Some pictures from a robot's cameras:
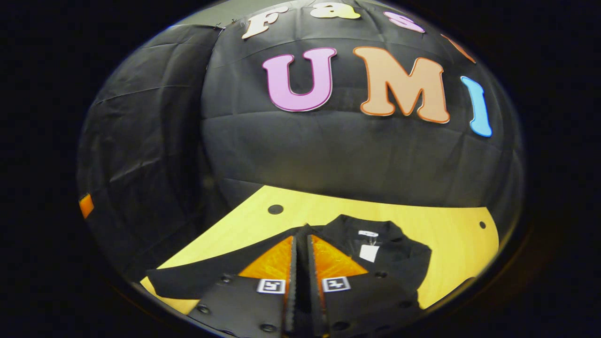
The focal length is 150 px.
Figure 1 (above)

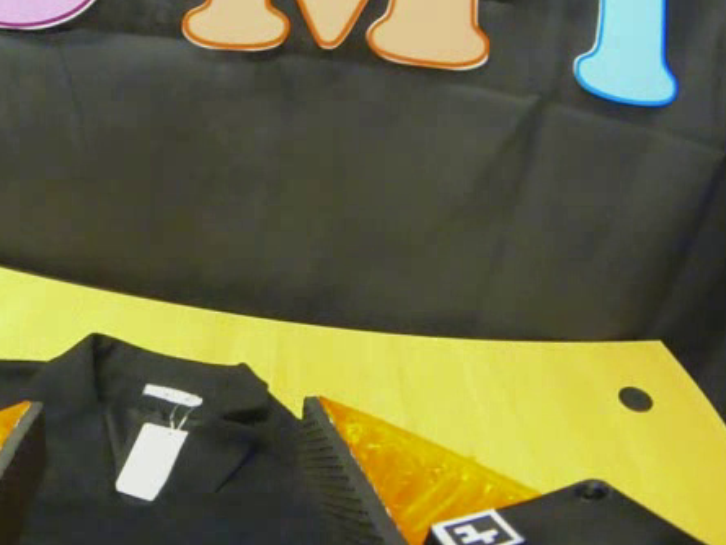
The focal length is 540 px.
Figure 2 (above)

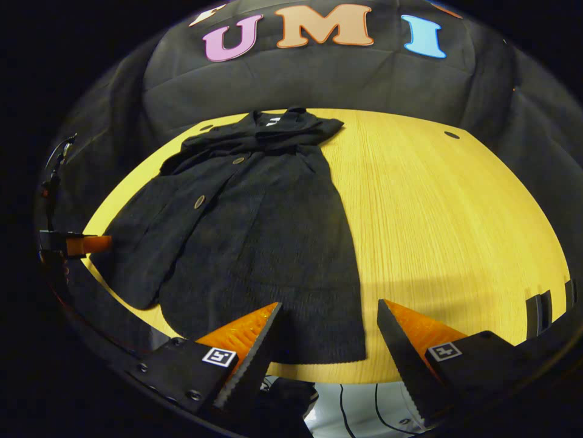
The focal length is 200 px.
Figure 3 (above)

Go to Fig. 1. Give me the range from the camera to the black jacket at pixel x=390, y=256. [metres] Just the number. 0.274
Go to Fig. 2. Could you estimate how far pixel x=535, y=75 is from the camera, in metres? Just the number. 0.593
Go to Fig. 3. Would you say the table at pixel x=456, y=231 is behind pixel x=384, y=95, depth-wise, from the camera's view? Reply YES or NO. NO
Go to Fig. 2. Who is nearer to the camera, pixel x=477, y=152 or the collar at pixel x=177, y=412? collar at pixel x=177, y=412
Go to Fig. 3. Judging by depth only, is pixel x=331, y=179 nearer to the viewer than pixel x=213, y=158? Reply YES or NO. YES
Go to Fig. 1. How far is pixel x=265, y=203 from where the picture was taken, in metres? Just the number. 0.545
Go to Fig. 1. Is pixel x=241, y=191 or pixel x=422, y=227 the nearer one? pixel x=422, y=227
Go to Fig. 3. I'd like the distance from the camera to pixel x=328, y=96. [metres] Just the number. 0.640
